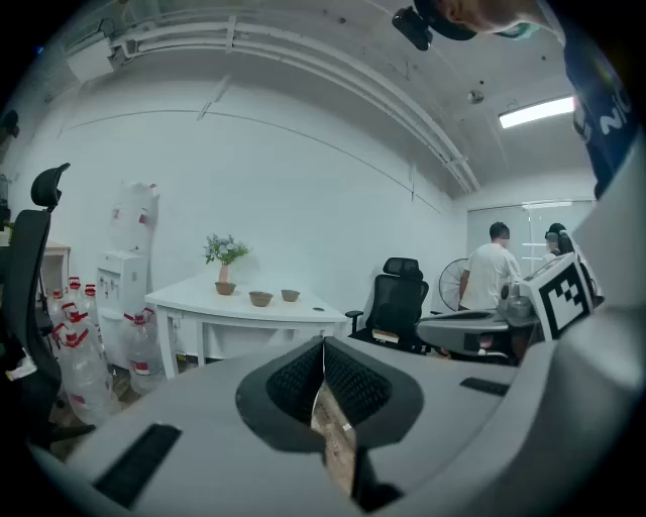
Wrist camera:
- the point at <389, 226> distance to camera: 160 cm
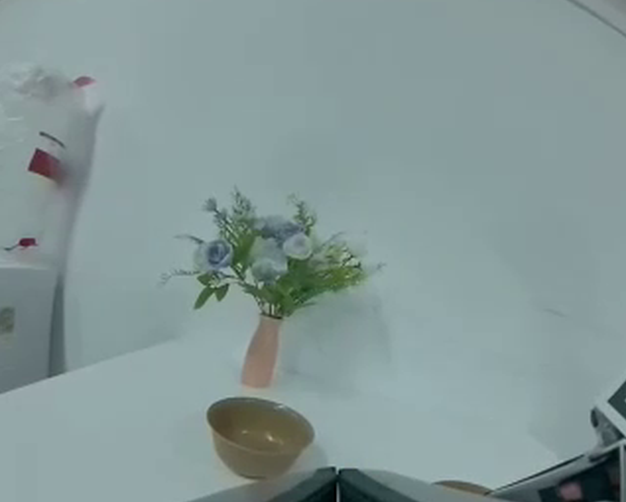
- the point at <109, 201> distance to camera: 74 cm
